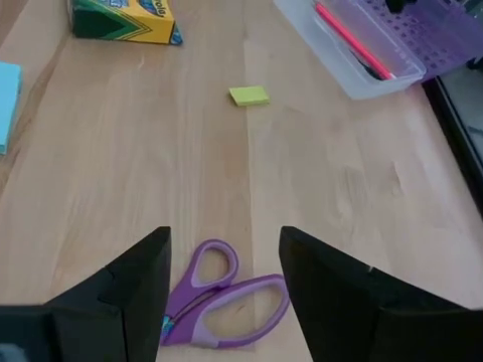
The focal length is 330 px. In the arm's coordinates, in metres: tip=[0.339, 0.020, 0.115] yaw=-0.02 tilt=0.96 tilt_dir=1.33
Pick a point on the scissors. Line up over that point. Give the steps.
Scissors: pixel (184, 330)
Spot straight below the gripper: (152, 312)
Error right in the image: about 0.021 m
Error up in the image: about -0.011 m
Image right, in the arm's axes = (cos(yaw), sin(yaw)) = (cos(-0.02), sin(-0.02)) = (1.000, -0.020)
Image up, in the arm's axes = (-sin(yaw), cos(yaw)) = (0.020, 1.000)
Move = error right * image right + error up * image up = 0.021 * (1.000, -0.020) + (-0.011) * (0.020, 1.000) = (0.021, -0.011) m
New position = tip + move = (0.339, 0.020) + (0.021, -0.011) = (0.360, 0.009) m
Length of the move = sqrt(0.021^2 + (-0.011)^2) = 0.024 m
Lined up to begin with (within 0.02 m)? 0.024 >= 0.02, so no
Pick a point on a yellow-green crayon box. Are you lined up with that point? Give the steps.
Yellow-green crayon box: pixel (133, 20)
Spot straight below the gripper: (152, 312)
Error right in the image: about -0.043 m
Error up in the image: about 0.261 m
Image right, in the arm's axes = (cos(yaw), sin(yaw)) = (cos(-0.02), sin(-0.02)) = (1.000, -0.020)
Image up, in the arm's axes = (-sin(yaw), cos(yaw)) = (0.020, 1.000)
Move = error right * image right + error up * image up = -0.043 * (1.000, -0.020) + 0.261 * (0.020, 1.000) = (-0.038, 0.262) m
New position = tip + move = (0.339, 0.020) + (-0.038, 0.262) = (0.301, 0.282) m
Length of the move = sqrt((-0.038)^2 + 0.262^2) = 0.265 m
Lined up (within 0.02 m)? 0.265 >= 0.02, so no
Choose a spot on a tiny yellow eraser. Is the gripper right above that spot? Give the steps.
Tiny yellow eraser: pixel (249, 96)
Spot straight below the gripper: (152, 312)
Error right in the image: about 0.087 m
Error up in the image: about 0.221 m
Image right, in the arm's axes = (cos(yaw), sin(yaw)) = (cos(-0.02), sin(-0.02)) = (1.000, -0.020)
Image up, in the arm's axes = (-sin(yaw), cos(yaw)) = (0.020, 1.000)
Move = error right * image right + error up * image up = 0.087 * (1.000, -0.020) + 0.221 * (0.020, 1.000) = (0.091, 0.219) m
New position = tip + move = (0.339, 0.020) + (0.091, 0.219) = (0.430, 0.239) m
Length of the move = sqrt(0.091^2 + 0.219^2) = 0.237 m
Lined up (within 0.02 m)? 0.237 >= 0.02, so no
